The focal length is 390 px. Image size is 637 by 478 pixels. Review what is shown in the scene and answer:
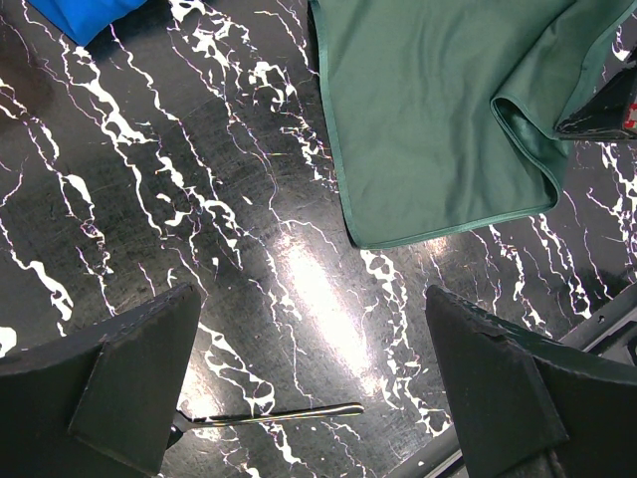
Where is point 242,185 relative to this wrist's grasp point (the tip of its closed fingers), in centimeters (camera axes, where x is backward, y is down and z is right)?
(-19.0, -6.9, -6.6)

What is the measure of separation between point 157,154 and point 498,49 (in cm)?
35.8

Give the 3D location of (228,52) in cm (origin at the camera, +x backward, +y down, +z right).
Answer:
(-33.8, -16.7, -8.0)

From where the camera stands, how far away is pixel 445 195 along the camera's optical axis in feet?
1.27

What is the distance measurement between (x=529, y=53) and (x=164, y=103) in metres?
0.38

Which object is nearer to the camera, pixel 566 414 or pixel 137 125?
pixel 566 414

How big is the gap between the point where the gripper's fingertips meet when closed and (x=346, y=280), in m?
0.21

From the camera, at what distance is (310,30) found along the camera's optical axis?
0.36 metres

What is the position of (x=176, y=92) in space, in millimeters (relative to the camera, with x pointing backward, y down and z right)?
(-328, -128, -122)

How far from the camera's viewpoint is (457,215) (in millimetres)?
390

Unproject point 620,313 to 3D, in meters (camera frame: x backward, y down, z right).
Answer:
(-0.451, 0.083, 0.353)

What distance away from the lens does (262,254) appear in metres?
0.34

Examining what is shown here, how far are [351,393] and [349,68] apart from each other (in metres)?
0.30

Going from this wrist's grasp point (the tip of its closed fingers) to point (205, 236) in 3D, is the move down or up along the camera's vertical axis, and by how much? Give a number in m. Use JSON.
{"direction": "up", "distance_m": 0.025}

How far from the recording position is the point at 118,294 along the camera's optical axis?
1.031ft

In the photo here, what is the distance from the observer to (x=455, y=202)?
38.9 centimetres

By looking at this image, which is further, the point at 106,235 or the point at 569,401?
the point at 106,235

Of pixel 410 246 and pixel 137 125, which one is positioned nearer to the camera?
pixel 137 125

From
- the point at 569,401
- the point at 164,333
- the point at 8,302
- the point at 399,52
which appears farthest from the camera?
the point at 399,52

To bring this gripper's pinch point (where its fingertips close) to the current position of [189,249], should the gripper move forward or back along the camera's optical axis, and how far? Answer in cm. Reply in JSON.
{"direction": "forward", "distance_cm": 17.9}

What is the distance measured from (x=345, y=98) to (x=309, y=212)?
114mm

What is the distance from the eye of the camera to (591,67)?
433 millimetres

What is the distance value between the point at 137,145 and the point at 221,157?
68mm

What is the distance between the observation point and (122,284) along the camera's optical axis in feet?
1.03

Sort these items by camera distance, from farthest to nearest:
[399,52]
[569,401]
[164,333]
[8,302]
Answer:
[399,52] → [8,302] → [164,333] → [569,401]

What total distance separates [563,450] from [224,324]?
29.5cm

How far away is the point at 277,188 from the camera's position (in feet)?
1.14
